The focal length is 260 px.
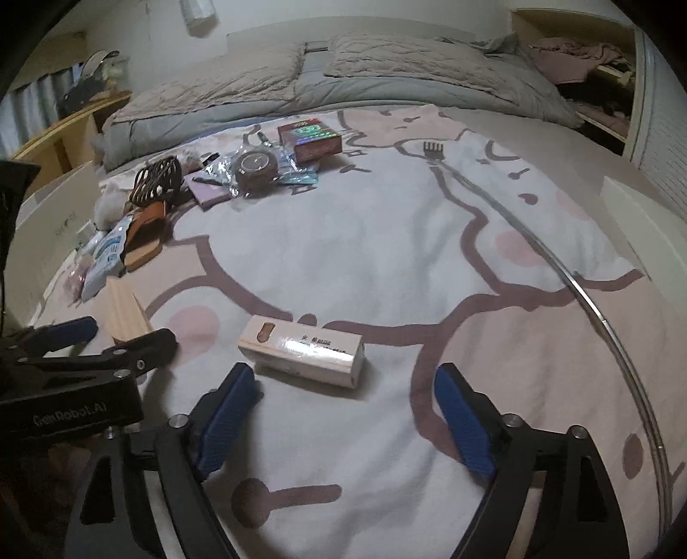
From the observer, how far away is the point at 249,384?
104mm

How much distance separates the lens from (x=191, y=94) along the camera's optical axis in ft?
1.852

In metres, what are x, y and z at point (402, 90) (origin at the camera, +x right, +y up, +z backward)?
(0.176, 0.634, -0.623)

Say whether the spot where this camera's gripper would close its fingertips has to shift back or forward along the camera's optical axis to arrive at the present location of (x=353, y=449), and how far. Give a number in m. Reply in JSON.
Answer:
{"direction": "back", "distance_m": 0.039}

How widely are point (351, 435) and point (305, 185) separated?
0.750ft

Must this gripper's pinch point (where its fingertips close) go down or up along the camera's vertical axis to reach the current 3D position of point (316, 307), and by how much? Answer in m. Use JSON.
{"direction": "up", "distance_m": 0.030}

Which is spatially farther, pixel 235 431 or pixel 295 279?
pixel 295 279

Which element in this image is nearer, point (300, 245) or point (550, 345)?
point (550, 345)

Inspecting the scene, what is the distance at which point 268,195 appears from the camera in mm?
240

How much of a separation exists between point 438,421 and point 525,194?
236 millimetres

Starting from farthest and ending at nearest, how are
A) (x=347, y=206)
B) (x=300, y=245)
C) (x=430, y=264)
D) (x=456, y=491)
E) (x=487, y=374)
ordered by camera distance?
(x=347, y=206) → (x=300, y=245) → (x=430, y=264) → (x=487, y=374) → (x=456, y=491)

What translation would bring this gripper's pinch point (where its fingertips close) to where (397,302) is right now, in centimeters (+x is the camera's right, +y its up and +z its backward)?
(2.7, 3.3, -1.0)

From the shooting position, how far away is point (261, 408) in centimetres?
10.5

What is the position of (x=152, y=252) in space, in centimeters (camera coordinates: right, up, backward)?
(-17.1, 3.8, -18.7)

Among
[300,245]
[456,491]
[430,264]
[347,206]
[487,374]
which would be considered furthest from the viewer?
[347,206]

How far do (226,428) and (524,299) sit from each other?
15.9cm

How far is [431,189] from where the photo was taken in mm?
221

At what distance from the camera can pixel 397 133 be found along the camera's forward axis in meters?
0.363

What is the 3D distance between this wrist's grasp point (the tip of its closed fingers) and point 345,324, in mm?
22

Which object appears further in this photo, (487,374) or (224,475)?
(487,374)

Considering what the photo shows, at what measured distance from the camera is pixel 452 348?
0.379 ft

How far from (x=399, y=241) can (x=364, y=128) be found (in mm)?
335

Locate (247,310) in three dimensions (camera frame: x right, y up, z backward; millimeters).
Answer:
(-56, -8, -143)

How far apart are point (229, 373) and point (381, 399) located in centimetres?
6.3

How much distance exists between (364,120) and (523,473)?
524mm

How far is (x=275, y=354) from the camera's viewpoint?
0.355ft

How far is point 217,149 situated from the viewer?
39.9cm
